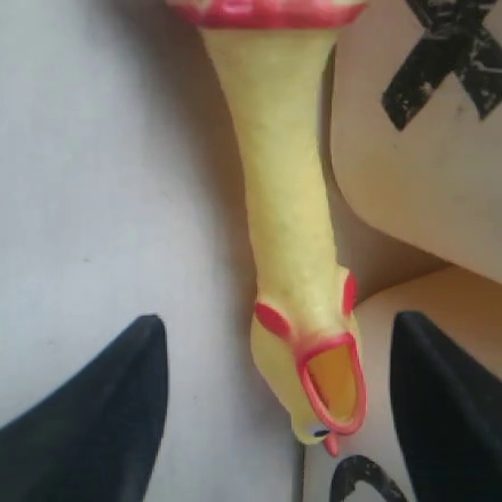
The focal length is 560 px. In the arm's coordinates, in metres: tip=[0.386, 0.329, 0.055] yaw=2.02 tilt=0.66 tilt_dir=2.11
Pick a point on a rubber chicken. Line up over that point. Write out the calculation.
Rubber chicken: pixel (271, 13)
Spot straight below the gripper: (131, 247)
Error right in the picture: about 0.018 m
Error up in the picture: about 0.069 m
Picture right, in the arm's axes = (cos(yaw), sin(yaw)) = (cos(2.02), sin(2.02)) = (-0.434, 0.901)
Picture up, in the arm's axes = (-sin(yaw), cos(yaw)) = (-0.901, -0.434)
Move = error right * picture right + error up * picture up = 0.018 * (-0.434, 0.901) + 0.069 * (-0.901, -0.434) = (-0.070, -0.014) m
Target = tip + move = (0.386, 0.329) + (-0.070, -0.014) = (0.316, 0.315) m
Distance to move = sqrt((-0.070)^2 + (-0.014)^2) = 0.071 m
Lined up before moving (within 0.02 m)? 0.071 >= 0.02, so no
